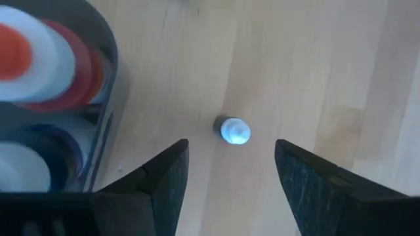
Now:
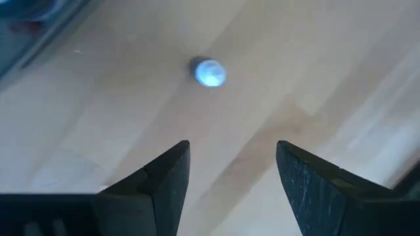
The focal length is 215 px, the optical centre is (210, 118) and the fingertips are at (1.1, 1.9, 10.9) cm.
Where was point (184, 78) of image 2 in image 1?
[215, 143]
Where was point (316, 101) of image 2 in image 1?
[358, 99]
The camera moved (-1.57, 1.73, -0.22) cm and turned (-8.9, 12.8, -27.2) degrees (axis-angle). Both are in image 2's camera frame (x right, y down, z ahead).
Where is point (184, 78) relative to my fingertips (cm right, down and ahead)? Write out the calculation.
In image 1: (215, 143)
Lens distortion: small
With the camera's turn undone = (215, 143) rotated by (8.9, -12.8, 27.2) degrees = (164, 99)
Disparity in y = 99 - 78 = 21 px
Pixels from centre = 99 - 118 = -19 px
Depth = (focal length * move down - pixels from centre * move ahead) / disparity = (215 * 1.73 - (-19) * (-0.22)) / 21 = (371.95 - 4.18) / 21 = 367.77 / 21 = 17.5 cm
Right of the camera = (x - centre x) * depth / focal length = (184 - 210) * 17.5 / 215 = -2.1 cm
Down from the camera = (y - centre y) * depth / focal length = (78 - 118) * 17.5 / 215 = -3.3 cm
Offset = (right, down, depth) - fingertips = (-2.1, -3.3, 17.5) - (1.1, 1.9, 10.9) = (-3.2, -5.2, 6.6) cm
Between the fingers? no
